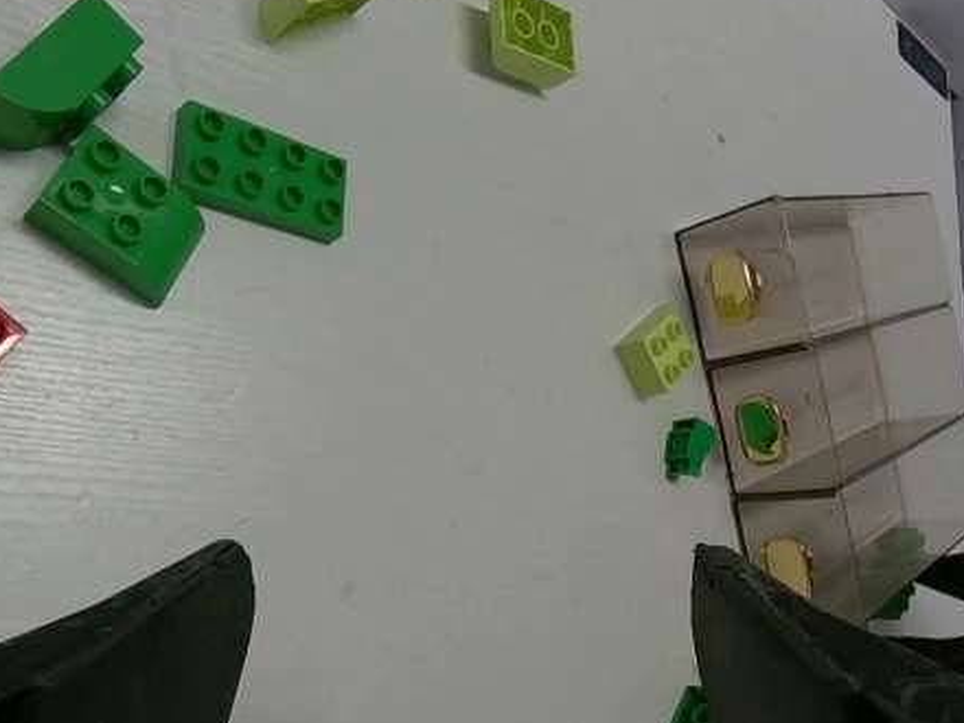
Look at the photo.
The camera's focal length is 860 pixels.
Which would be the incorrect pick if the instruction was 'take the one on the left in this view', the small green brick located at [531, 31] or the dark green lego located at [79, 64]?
the small green brick

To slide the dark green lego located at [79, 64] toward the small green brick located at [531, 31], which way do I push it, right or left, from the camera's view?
right

